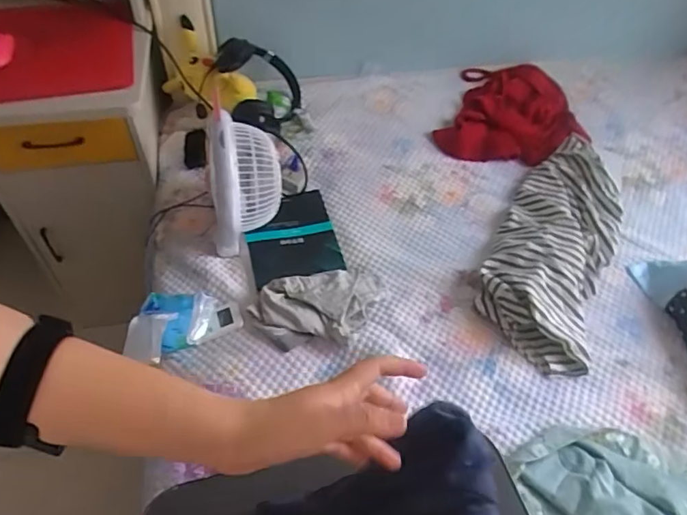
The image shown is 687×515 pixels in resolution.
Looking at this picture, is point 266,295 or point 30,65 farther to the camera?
point 30,65

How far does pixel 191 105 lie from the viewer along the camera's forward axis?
1.38 meters

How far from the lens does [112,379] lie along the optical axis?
0.35 m

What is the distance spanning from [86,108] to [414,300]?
0.75m

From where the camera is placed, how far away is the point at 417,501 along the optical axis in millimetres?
437

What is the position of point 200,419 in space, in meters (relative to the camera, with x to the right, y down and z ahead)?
(-0.094, 0.107, 0.346)

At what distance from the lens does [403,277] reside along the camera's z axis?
110.0cm

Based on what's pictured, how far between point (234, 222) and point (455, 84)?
2.508 ft

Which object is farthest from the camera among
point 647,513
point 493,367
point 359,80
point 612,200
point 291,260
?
point 359,80

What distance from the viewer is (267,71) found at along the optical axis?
4.623 feet

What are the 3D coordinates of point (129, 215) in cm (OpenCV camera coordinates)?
(-67.9, -13.4, 166.2)

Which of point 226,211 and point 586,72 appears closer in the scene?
point 226,211

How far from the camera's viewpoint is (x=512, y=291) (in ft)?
3.30

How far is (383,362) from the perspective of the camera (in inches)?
16.19

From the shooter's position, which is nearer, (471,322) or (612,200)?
(471,322)

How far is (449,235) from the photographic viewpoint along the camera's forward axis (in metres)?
1.18

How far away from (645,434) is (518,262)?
37.0 centimetres

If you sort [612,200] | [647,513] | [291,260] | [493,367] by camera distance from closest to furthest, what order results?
[647,513] < [493,367] < [291,260] < [612,200]

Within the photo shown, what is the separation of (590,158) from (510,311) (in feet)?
1.72

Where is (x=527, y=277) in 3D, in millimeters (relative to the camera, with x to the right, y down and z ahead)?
(356, 38, 1013)

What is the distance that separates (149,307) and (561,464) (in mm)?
777

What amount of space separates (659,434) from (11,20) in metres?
1.55

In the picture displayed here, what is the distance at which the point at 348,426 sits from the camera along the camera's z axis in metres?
0.34
